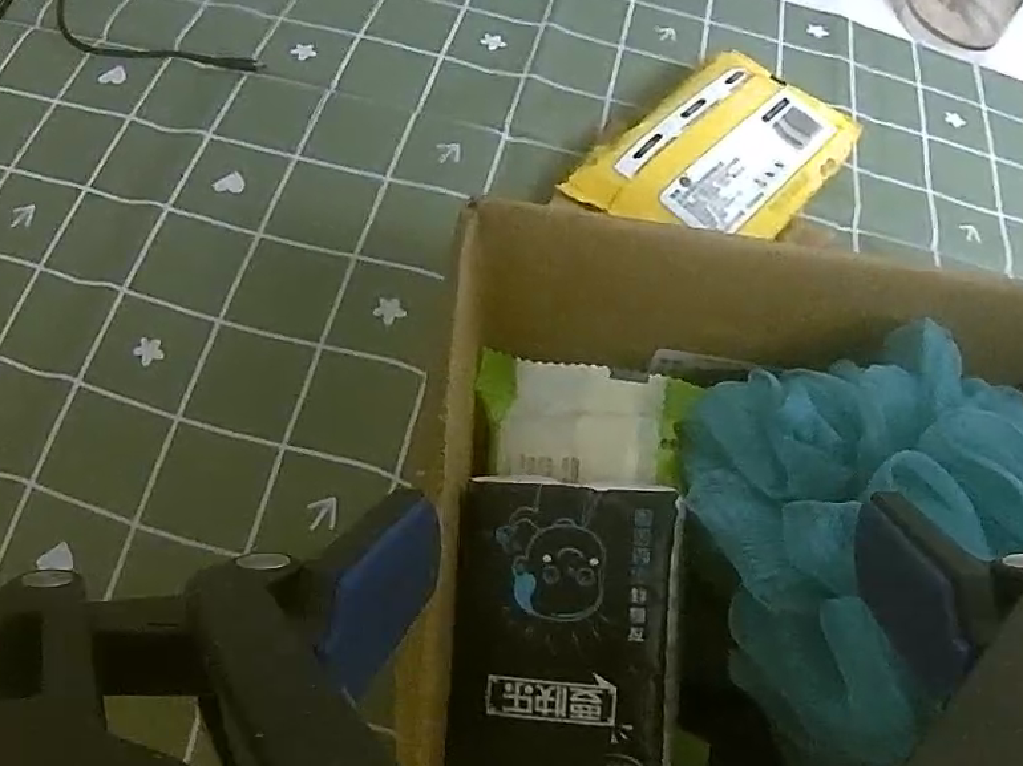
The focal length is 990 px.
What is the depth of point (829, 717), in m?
0.196
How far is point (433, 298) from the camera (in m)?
0.434
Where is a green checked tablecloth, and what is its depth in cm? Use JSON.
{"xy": [128, 198], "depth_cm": 42.6}
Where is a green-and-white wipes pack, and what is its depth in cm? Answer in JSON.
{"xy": [579, 417], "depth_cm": 25.7}
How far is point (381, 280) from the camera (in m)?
0.433
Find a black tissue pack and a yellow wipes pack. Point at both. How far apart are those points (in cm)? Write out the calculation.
Black tissue pack: at (573, 623), depth ≈ 20.9 cm
Yellow wipes pack: at (719, 152), depth ≈ 47.6 cm
Offset across the image ≈ 14.9 cm
Depth offset = 47.6 - 20.9 = 26.7 cm
Distance = sqrt(offset across the image^2 + depth offset^2) = sqrt(14.9^2 + 26.7^2) = 30.6 cm
